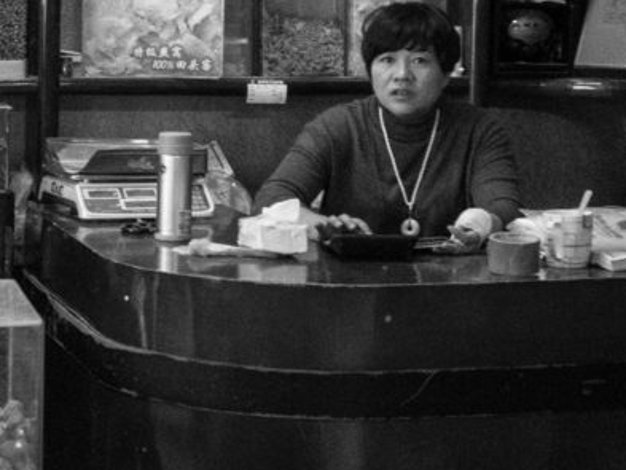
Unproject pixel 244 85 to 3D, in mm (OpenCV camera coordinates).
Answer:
(-185, -405, 4410)

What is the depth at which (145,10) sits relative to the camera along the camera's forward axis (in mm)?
4325

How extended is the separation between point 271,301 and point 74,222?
980 mm

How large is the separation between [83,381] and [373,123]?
3.58 feet

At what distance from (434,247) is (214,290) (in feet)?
1.91

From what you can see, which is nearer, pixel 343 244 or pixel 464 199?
pixel 343 244

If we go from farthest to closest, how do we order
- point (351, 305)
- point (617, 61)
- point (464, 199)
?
point (617, 61) → point (464, 199) → point (351, 305)

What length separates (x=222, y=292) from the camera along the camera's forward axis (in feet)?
9.27

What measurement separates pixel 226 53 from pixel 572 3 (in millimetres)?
1019

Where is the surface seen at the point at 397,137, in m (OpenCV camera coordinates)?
(0.20, -0.23, 3.85)

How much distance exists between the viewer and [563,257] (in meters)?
3.04

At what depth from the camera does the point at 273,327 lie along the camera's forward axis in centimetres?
282

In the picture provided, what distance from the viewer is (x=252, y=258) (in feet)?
9.97

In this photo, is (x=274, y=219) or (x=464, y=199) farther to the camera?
(x=464, y=199)

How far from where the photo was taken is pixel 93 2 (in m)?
4.30

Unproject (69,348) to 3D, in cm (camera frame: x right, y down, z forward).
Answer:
(-49, 23, 323)

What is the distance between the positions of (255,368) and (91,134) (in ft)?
5.95

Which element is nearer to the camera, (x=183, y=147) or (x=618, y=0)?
(x=183, y=147)

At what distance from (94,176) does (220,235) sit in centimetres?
62

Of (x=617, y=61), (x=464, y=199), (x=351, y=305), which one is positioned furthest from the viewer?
(x=617, y=61)

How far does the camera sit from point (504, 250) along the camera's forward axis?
9.68 feet

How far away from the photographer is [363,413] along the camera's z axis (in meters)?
2.84

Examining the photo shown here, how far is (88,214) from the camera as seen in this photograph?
148 inches
